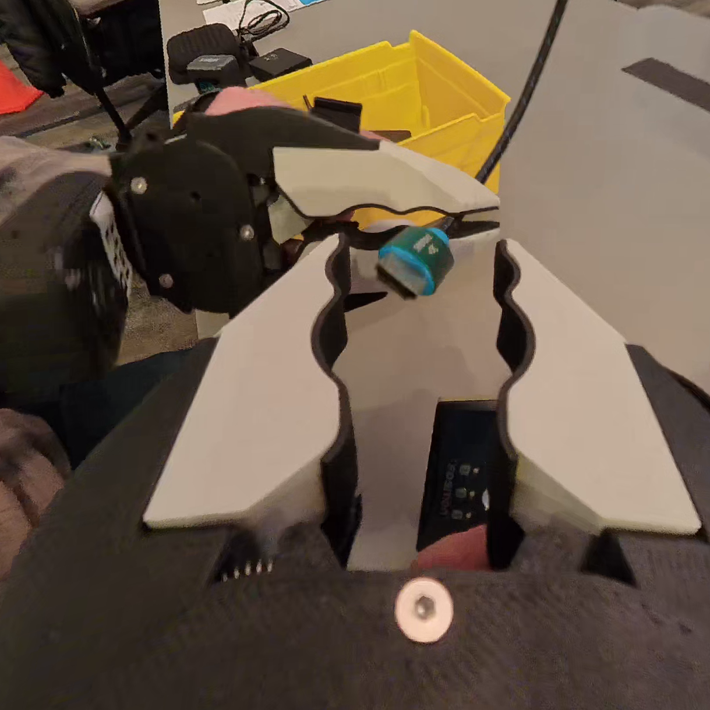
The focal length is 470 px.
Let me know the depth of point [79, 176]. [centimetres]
Approximately 19.5 cm.
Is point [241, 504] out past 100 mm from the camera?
No.
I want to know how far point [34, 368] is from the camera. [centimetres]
Approximately 13.5 cm.
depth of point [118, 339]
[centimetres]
Approximately 15.9 cm.
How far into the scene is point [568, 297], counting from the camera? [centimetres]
Approximately 9.9 cm.
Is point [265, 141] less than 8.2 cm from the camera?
No.
